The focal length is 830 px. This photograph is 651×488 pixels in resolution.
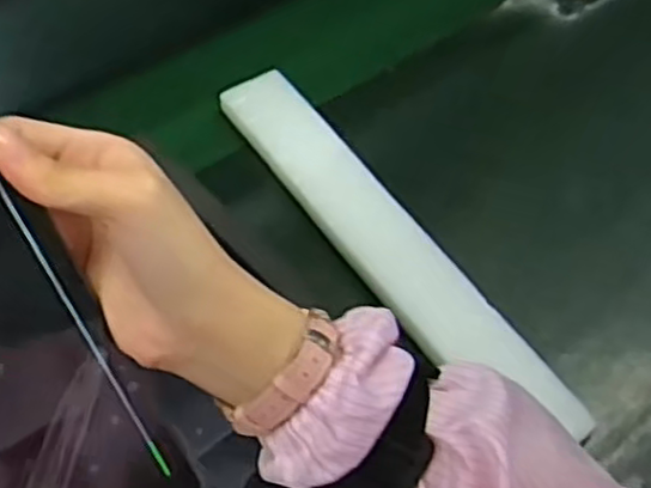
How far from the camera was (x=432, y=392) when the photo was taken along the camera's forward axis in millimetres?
373

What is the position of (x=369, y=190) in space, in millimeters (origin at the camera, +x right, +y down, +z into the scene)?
(34, -41, 646)

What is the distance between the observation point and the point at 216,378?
1.135ft

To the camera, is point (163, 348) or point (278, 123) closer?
point (163, 348)

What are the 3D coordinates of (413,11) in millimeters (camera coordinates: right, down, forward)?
(84, -223, 797)

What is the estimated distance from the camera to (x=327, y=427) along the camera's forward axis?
0.335 meters

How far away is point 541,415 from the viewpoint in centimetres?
39.3

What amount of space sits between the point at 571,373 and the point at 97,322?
0.355m

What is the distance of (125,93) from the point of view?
2.407 ft

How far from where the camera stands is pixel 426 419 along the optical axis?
0.359m

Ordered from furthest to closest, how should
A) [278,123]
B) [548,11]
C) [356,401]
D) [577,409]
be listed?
[548,11], [278,123], [577,409], [356,401]

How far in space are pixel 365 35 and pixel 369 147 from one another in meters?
0.122

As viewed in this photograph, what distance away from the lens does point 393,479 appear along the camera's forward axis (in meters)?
0.359

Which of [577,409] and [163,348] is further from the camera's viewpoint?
[577,409]

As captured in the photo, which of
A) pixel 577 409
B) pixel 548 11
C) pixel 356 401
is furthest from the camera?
pixel 548 11

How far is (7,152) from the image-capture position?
31.0 cm

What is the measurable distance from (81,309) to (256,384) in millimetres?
79

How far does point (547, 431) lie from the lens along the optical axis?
0.392 metres

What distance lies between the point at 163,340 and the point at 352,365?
7.6 centimetres

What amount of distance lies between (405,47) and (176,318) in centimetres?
50.6

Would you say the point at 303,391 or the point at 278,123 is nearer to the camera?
the point at 303,391

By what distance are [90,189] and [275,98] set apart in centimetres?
40.9

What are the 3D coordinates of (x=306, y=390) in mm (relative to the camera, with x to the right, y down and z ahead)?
(-8, 60, 340)
